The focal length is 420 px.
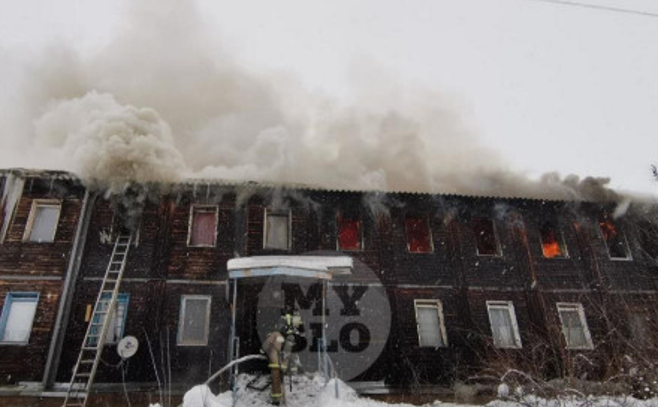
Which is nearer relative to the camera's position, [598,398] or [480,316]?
[598,398]

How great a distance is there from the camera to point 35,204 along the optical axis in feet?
42.8

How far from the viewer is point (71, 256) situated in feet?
40.5

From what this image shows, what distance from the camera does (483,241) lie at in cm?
1537

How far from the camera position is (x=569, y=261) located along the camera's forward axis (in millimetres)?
15309

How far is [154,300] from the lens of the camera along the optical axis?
487 inches

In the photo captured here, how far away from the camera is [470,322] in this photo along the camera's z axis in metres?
13.8

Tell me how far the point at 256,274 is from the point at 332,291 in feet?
10.2

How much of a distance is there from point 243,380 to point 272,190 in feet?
19.5

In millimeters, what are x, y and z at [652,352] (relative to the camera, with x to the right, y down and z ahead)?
(8307, 3832, 11473)

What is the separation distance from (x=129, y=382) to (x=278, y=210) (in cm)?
672

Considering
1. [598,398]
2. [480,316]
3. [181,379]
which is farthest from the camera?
[480,316]

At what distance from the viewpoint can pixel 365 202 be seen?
14778 mm

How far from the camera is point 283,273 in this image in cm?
1111

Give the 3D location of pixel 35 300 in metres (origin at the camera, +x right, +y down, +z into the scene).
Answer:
(-8.61, 2.83, 11.90)

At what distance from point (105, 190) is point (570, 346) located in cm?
1587

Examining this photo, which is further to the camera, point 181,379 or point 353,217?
point 353,217

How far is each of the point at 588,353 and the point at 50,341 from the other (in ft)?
53.6

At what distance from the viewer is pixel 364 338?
1307 cm

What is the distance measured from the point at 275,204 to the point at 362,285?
12.9 feet

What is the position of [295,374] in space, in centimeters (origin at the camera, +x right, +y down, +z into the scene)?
(-94, 466, 1153)

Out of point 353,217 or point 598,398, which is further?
point 353,217

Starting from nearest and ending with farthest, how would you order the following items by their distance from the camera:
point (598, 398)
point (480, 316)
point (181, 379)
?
point (598, 398)
point (181, 379)
point (480, 316)
